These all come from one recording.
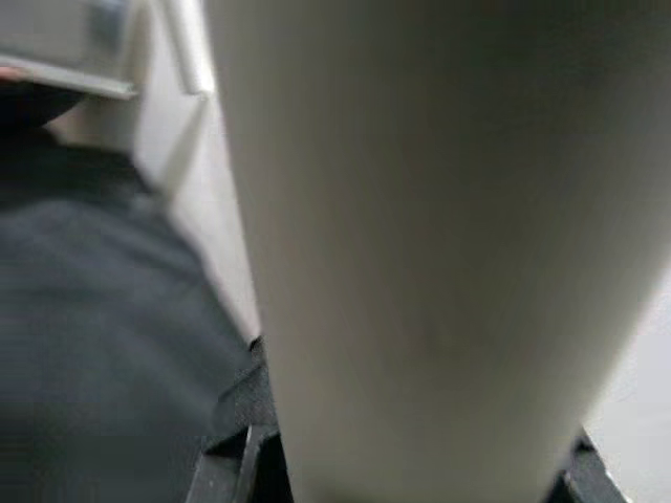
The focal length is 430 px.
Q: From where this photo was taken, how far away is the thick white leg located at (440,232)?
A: 5.6 cm
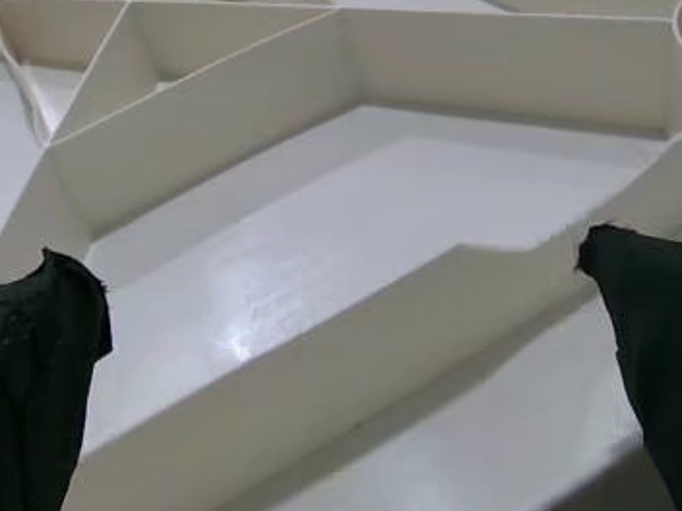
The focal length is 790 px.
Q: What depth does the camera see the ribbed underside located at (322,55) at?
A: 24.0 cm
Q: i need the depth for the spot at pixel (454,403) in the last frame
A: 16.0 cm
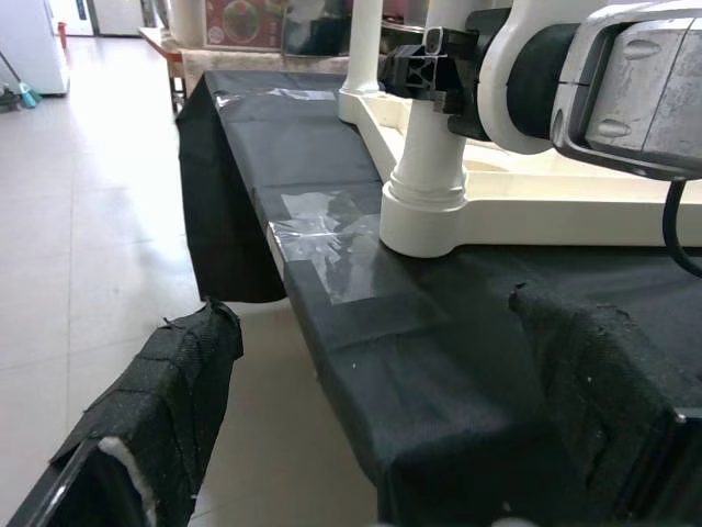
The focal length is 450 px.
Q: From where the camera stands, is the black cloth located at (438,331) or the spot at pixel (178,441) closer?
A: the spot at pixel (178,441)
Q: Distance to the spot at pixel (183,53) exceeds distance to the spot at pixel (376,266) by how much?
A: 53.8 cm
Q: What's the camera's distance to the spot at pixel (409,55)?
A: 24.4 cm
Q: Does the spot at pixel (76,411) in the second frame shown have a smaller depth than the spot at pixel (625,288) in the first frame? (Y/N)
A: N
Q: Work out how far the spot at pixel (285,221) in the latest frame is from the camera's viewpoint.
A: 33.4 cm
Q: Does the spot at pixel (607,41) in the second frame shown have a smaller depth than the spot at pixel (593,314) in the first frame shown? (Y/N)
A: N
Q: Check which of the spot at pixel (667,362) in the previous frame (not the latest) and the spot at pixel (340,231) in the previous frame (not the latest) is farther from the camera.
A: the spot at pixel (340,231) in the previous frame (not the latest)
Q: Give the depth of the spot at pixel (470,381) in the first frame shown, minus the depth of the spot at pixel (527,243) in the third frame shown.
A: -25.9 cm
